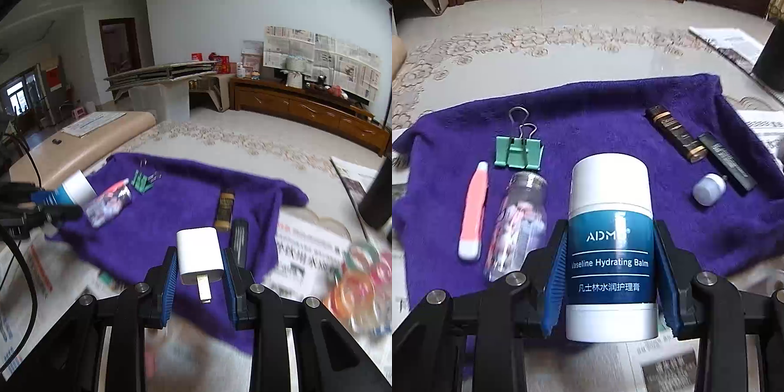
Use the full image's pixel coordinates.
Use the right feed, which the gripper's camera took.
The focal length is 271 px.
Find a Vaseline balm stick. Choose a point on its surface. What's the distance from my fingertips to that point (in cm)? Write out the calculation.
Where the fingertips would meet: pixel (609, 229), depth ≈ 13.1 cm
Vaseline balm stick: pixel (611, 249), depth ≈ 8.9 cm
Ahead = object depth − fingertip depth = 8.9 − 13.1 = -4.2 cm
Right of the fingertips ≈ 0.1 cm
Down from the fingertips ≈ -0.4 cm
Total distance = √(ahead² + right² + down²) = √((-4.2)² + 0.1² + (-0.4)²) = 4.2 cm
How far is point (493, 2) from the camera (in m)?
1.51
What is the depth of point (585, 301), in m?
0.08
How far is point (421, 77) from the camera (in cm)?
30.9
